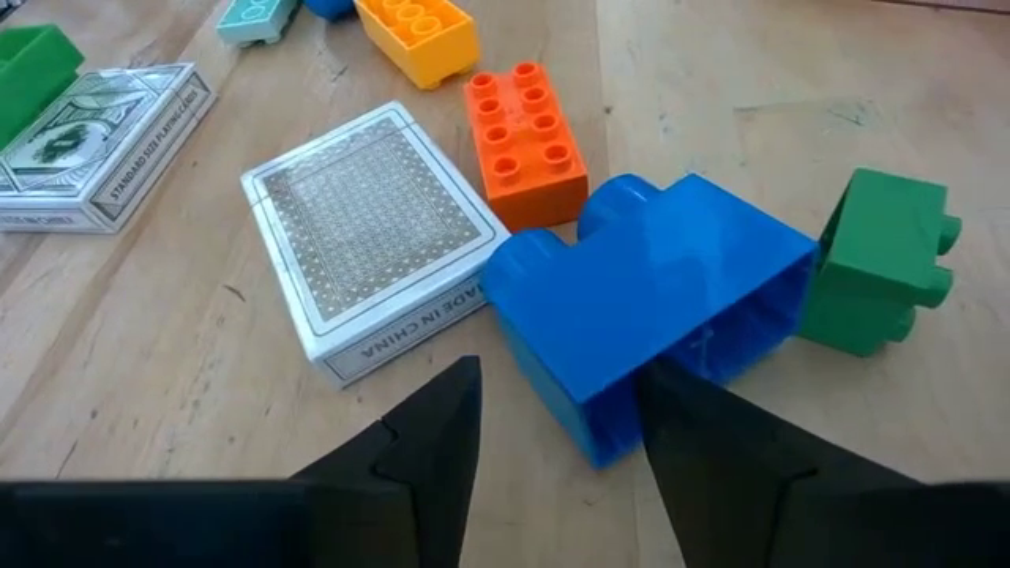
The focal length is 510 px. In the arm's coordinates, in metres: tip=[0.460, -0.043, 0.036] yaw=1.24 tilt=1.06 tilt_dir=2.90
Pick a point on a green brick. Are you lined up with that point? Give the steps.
Green brick: at (884, 259)
Going straight down, the gripper lands at: (556, 372)
Error right in the image ≈ 0.074 m
Error up in the image ≈ 0.020 m
Image right, in the arm's axes = (cos(yaw), sin(yaw)) = (cos(1.24), sin(1.24)) = (0.325, 0.946)
Image up, in the arm's axes = (-sin(yaw), cos(yaw)) = (-0.946, 0.325)
Move = error right · image right + error up · image up = 0.074 · (0.325, 0.946) + 0.020 · (-0.946, 0.325) = (0.005, 0.077) m
New position = tip + move = (0.460, -0.043) + (0.005, 0.077) = (0.465, 0.034) m
Distance to move = √(0.005² + 0.077²) = 0.077 m
Lined up (within 0.02 m)? 0.077 ≥ 0.02, so no
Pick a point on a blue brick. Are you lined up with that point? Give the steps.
Blue brick: at (663, 316)
Going straight down, the gripper lands at: (556, 372)
Error right in the image ≈ 0.024 m
Error up in the image ≈ 0.010 m
Image right, in the arm's axes = (cos(yaw), sin(yaw)) = (cos(1.24), sin(1.24)) = (0.325, 0.946)
Image up, in the arm's axes = (-sin(yaw), cos(yaw)) = (-0.946, 0.325)
Move = error right · image right + error up · image up = 0.024 · (0.325, 0.946) + 0.010 · (-0.946, 0.325) = (-0.002, 0.026) m
New position = tip + move = (0.460, -0.043) + (-0.002, 0.026) = (0.458, -0.017) m
Distance to move = √((-0.002)² + 0.026²) = 0.026 m
Lined up (within 0.02 m)? 0.026 ≥ 0.02, so no
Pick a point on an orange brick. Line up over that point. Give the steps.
Orange brick: at (526, 122)
Going straight down, the gripper lands at: (556, 372)
Error right in the image ≈ -0.004 m
Error up in the image ≈ 0.099 m
Image right, in the arm's axes = (cos(yaw), sin(yaw)) = (cos(1.24), sin(1.24)) = (0.325, 0.946)
Image up, in the arm's axes = (-sin(yaw), cos(yaw)) = (-0.946, 0.325)
Move = error right · image right + error up · image up = -0.004 · (0.325, 0.946) + 0.099 · (-0.946, 0.325) = (-0.095, 0.028) m
New position = tip + move = (0.460, -0.043) + (-0.095, 0.028) = (0.365, -0.015) m
Distance to move = √((-0.095)² + 0.028²) = 0.099 m
Lined up already (within 0.02 m)? 0.099 ≥ 0.02, so no
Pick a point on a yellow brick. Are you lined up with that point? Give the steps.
Yellow brick: at (414, 37)
Going straight down, the gripper lands at: (556, 372)
Error right in the image ≈ -0.053 m
Error up in the image ≈ 0.175 m
Image right, in the arm's axes = (cos(yaw), sin(yaw)) = (cos(1.24), sin(1.24)) = (0.325, 0.946)
Image up, in the arm's axes = (-sin(yaw), cos(yaw)) = (-0.946, 0.325)
Move = error right · image right + error up · image up = -0.053 · (0.325, 0.946) + 0.175 · (-0.946, 0.325) = (-0.183, 0.007) m
New position = tip + move = (0.460, -0.043) + (-0.183, 0.007) = (0.277, -0.036) m
Distance to move = √((-0.183)² + 0.007²) = 0.183 m
Lined up (within 0.02 m)? 0.183 ≥ 0.02, so no
